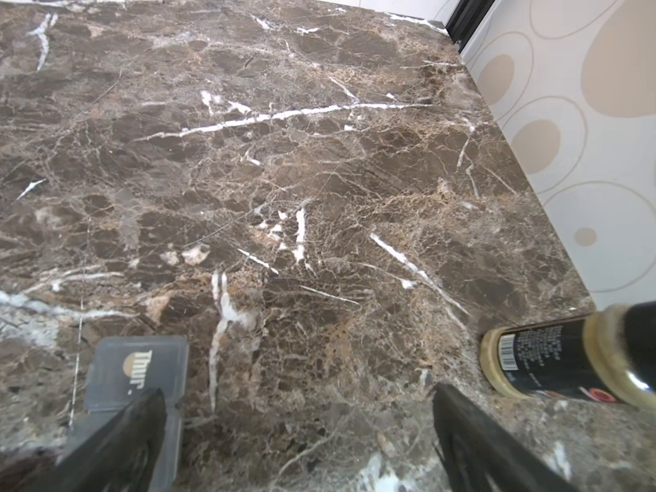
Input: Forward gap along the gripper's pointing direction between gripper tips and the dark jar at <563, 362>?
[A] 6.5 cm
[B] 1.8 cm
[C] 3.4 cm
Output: C
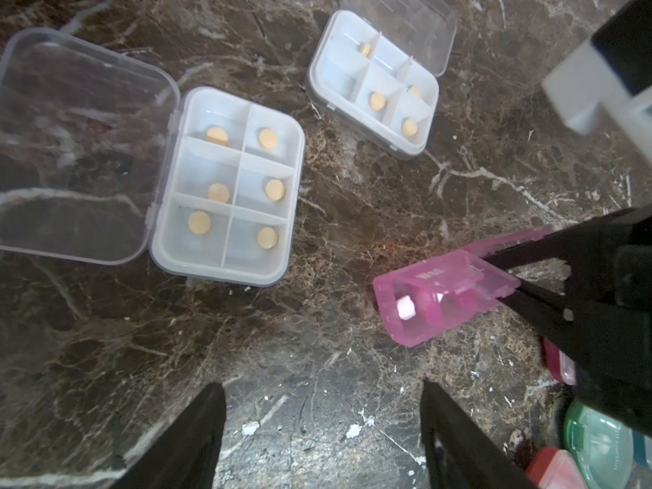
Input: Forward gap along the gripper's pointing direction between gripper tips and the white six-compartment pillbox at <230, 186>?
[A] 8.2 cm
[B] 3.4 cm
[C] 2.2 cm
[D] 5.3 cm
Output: A
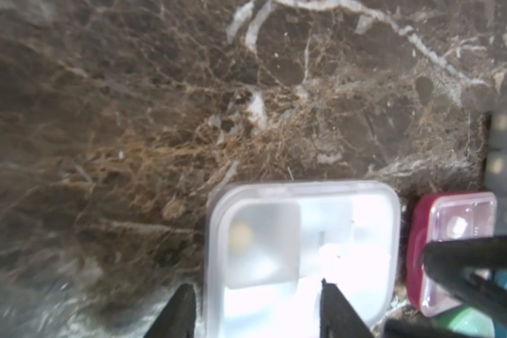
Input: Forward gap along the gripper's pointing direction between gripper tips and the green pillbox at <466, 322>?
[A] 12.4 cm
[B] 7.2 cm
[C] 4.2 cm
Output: C
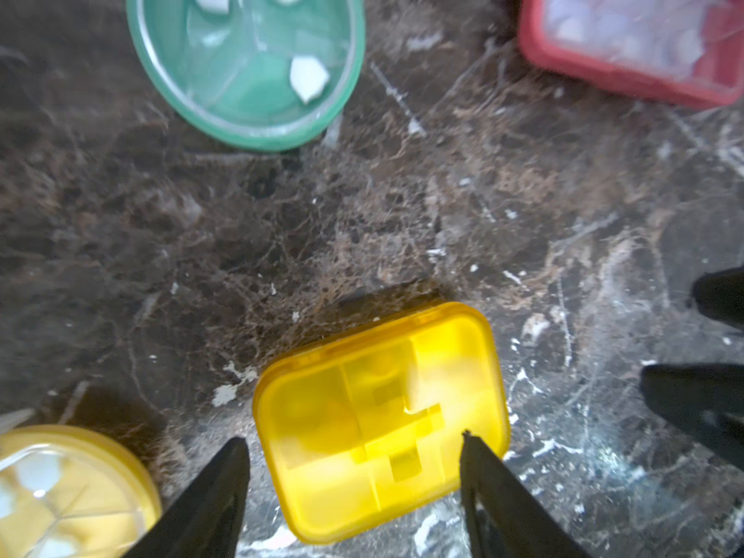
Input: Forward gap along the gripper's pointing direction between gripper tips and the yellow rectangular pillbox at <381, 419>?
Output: 2.3 cm.
